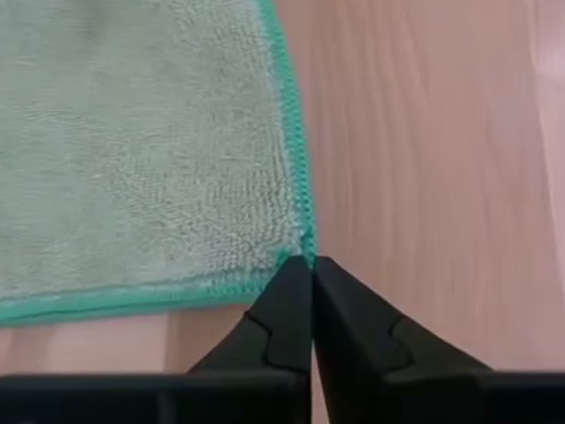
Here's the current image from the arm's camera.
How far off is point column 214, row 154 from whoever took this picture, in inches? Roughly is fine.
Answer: About 6 inches.
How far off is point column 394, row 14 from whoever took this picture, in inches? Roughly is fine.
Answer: About 7 inches.
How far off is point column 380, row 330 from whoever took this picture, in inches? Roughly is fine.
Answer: About 3 inches.
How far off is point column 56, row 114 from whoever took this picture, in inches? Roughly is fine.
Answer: About 6 inches.
